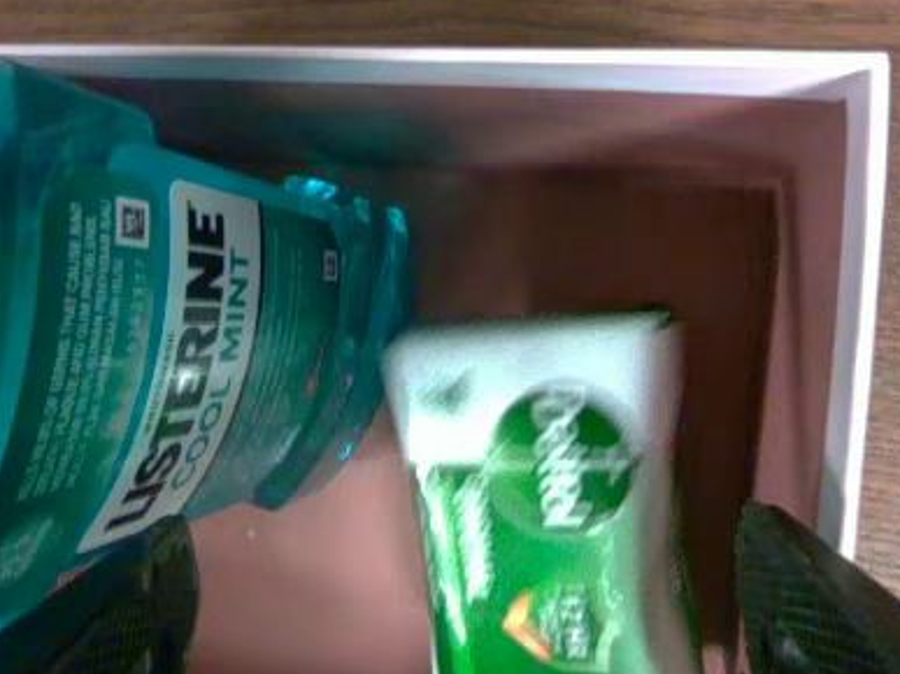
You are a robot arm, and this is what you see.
From the camera, how far is the mouthwash?
1) 5.7 inches
2) 2.0 inches
3) 3.3 inches

3)

Could you work out how far sideways the hand has to go to line up with the mouthwash?
1) right 1.7 inches
2) left 1.7 inches

2)

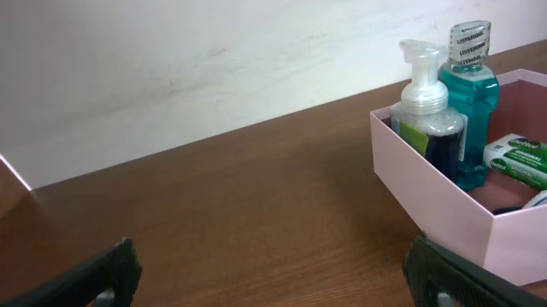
From the camera, how far is the green packet?
1) 11.9 inches
2) 5.7 inches
3) 24.8 inches

1)

Could you work out how far sideways the hand has to go to line up with the container seen at 500,241?
1) right 6.0 inches
2) left 6.0 inches

1)

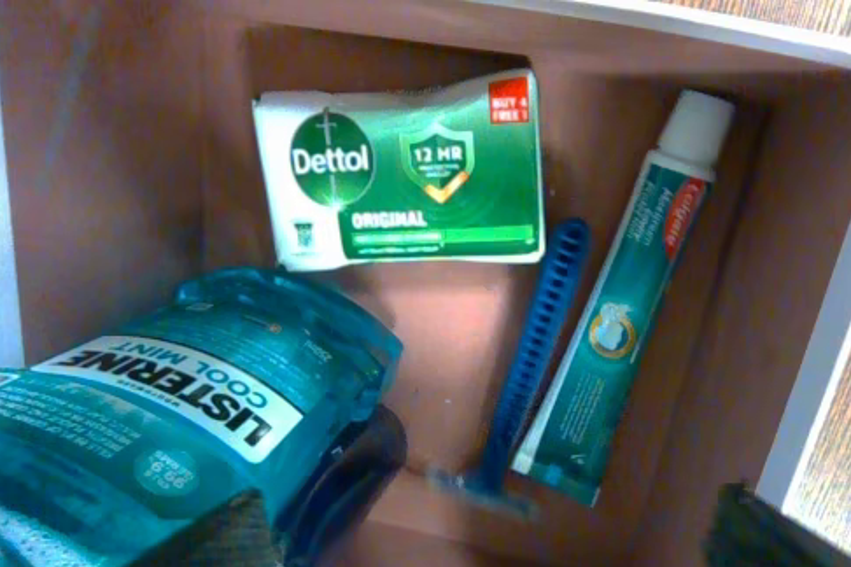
From the camera, how far is the teal Colgate toothpaste tube seen at 566,447?
1) 13.1 inches
2) 8.3 inches
3) 3.3 inches
4) 5.2 inches

2)

Could you work out how far sideways the hand has to go to line up with the green packet seen at 401,172?
1) right 1.1 inches
2) left 1.1 inches

2)

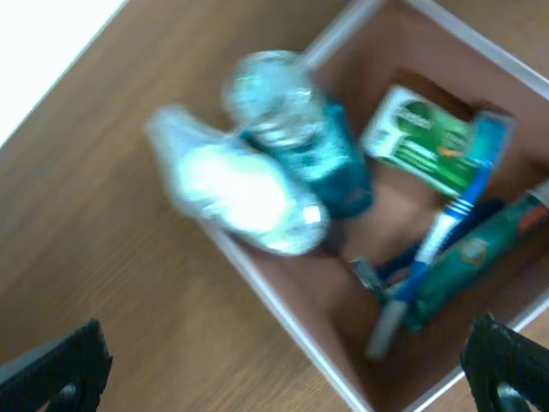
From the camera, how far is the container seen at 388,36?
1) 50.2 inches
2) 10.9 inches
3) 23.3 inches
4) 5.0 inches

2)

Could you work out how far sideways the hand has to go to line up with the container seen at 388,36?
1) right 2.9 inches
2) left 2.9 inches

1)

